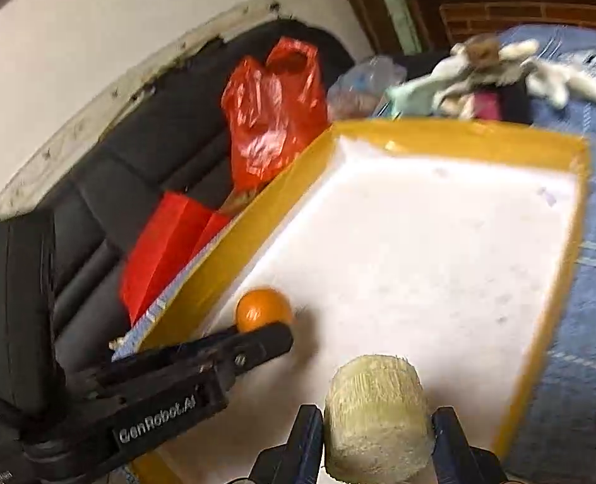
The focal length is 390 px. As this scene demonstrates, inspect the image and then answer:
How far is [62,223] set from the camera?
0.94 metres

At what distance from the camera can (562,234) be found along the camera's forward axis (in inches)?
8.08

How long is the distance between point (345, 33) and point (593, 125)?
5.135 ft

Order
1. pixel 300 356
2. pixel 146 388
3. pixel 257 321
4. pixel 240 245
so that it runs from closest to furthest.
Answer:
1. pixel 146 388
2. pixel 257 321
3. pixel 300 356
4. pixel 240 245

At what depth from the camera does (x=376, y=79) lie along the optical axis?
1.02 meters

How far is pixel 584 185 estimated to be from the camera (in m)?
0.19

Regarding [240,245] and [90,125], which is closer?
[240,245]

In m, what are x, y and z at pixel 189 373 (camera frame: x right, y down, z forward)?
(-0.042, 0.047, 0.137)

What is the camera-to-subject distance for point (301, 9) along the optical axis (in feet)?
4.79

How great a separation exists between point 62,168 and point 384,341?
124.4cm

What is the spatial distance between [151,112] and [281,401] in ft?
3.72

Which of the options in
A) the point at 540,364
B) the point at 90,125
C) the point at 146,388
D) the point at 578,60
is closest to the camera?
the point at 146,388

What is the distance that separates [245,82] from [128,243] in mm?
511

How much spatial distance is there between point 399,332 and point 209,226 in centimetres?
66.0

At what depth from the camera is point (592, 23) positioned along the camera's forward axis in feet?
2.34

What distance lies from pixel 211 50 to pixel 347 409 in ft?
4.55

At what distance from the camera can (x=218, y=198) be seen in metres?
1.08

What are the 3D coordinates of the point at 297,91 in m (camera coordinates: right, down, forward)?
(-0.013, -0.325, 0.795)

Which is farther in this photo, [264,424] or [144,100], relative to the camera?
[144,100]

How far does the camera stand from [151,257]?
0.83 metres

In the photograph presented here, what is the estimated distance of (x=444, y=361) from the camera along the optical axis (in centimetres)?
18.5

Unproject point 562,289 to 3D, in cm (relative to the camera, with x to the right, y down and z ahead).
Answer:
(14.1, 2.1, 17.2)
